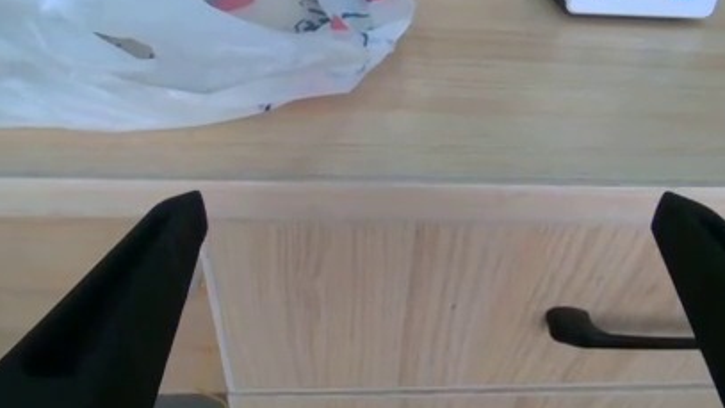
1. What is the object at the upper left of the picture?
A white plastic bag
2. Measure the straight-line distance from the counter at (x=570, y=114) to the spot at pixel (x=544, y=186).
about 0.059m
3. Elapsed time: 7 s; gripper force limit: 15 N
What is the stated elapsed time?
7 s
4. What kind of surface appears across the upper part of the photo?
It is a light wood-grain surface above a drawer front.
5. Can you tell how far the counter at (x=570, y=114) is from the camera?
about 0.261m
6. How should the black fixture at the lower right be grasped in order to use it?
Grip the bar and pull outward.
7. Which of the spot at pixel (x=528, y=111) or the spot at pixel (x=690, y=47) is the shorter distance from the camera?
the spot at pixel (x=528, y=111)
